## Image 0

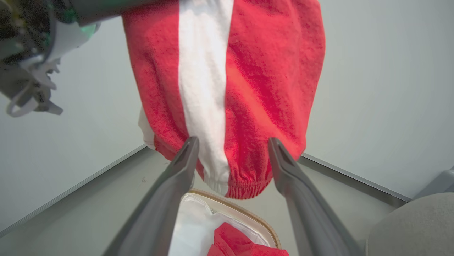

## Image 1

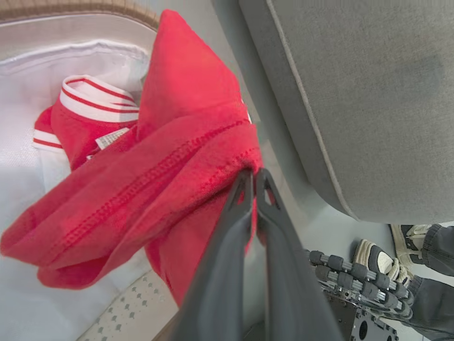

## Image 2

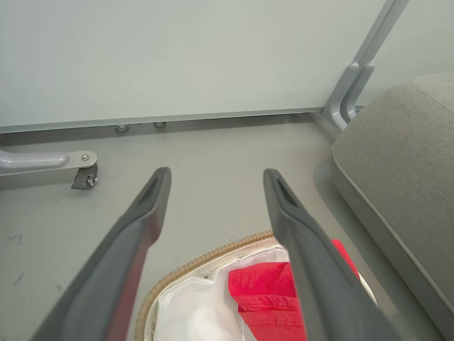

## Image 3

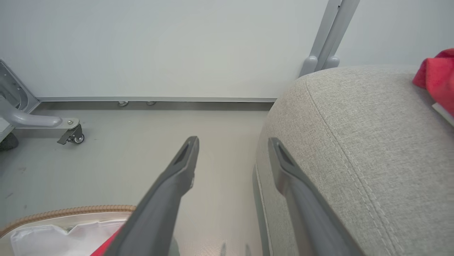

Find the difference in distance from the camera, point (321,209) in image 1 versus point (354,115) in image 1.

236 mm.

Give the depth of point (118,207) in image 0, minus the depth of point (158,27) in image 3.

97 mm.

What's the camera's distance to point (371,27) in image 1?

244 mm.

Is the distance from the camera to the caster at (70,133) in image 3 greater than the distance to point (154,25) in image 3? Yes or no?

Yes.

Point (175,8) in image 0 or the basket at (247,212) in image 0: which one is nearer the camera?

Point (175,8) in image 0.

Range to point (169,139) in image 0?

121 mm.

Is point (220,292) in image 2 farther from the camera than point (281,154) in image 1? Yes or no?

No.

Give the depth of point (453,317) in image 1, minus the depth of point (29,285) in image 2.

67 mm.

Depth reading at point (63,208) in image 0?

521 mm.

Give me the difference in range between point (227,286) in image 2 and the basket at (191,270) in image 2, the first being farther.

62 mm.

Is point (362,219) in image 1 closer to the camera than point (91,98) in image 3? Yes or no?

Yes.

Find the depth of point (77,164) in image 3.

518 mm.

